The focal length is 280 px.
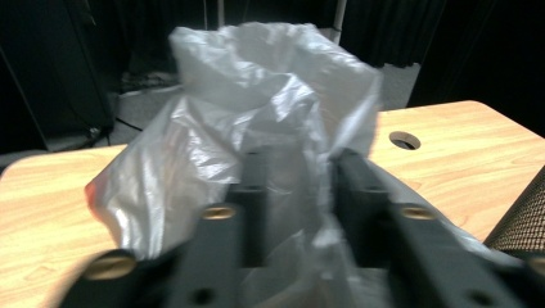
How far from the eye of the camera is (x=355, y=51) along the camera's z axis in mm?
2136

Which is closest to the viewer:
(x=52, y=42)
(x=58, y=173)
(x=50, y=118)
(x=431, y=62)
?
(x=58, y=173)

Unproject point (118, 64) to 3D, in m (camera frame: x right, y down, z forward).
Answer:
(-0.952, -0.557, 1.713)

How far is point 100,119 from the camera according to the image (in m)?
1.283

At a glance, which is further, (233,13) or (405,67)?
(405,67)

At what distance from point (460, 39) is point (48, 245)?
1.529 m

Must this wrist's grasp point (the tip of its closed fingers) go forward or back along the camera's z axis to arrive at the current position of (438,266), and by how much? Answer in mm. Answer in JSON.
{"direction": "back", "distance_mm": 62}

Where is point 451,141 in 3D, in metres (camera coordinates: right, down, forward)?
(0.292, -0.021, 0.453)

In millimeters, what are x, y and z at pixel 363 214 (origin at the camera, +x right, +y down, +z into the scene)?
(25, 16, 76)

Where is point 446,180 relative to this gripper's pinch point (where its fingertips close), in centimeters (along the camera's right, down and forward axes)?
(22.9, 2.8, 26.8)

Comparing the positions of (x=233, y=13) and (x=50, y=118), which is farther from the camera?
(x=233, y=13)

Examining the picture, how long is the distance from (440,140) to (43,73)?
4.360 ft

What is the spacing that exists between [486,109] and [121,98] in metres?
1.760

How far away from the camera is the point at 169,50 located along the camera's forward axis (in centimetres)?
181.0

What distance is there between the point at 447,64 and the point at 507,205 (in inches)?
46.27

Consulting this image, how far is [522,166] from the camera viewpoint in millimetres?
417

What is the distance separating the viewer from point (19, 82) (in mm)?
1005

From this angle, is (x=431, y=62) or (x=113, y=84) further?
(x=113, y=84)

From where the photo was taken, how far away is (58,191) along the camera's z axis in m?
0.319

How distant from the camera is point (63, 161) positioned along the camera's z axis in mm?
357

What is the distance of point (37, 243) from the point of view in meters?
0.270

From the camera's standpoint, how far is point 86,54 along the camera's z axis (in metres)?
1.102

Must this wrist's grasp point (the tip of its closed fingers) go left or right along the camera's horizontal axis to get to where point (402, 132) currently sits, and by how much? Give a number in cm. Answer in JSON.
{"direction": "right", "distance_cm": 20.7}

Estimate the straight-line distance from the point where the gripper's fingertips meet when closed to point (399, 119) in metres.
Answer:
0.441

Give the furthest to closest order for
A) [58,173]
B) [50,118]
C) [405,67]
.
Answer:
[405,67] → [50,118] → [58,173]

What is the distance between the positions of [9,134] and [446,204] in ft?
4.655

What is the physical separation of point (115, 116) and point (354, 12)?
5.476 ft
